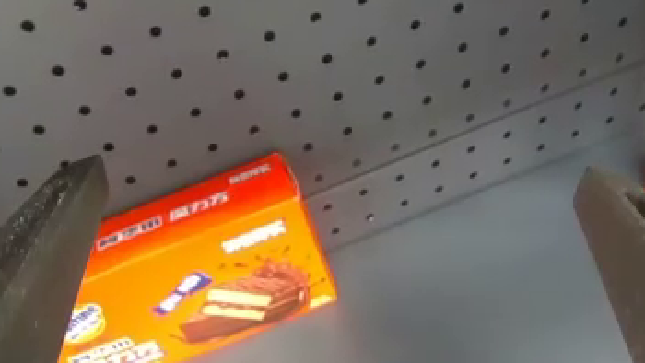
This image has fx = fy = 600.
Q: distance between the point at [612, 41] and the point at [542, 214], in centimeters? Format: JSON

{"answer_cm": 11.0}

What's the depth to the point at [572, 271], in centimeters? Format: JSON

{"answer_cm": 35.4}

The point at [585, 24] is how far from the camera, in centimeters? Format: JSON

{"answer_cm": 35.1}

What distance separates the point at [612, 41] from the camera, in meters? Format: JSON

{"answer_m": 0.365}

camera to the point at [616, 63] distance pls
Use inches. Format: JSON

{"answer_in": 14.8}

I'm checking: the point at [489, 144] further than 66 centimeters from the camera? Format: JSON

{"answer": false}

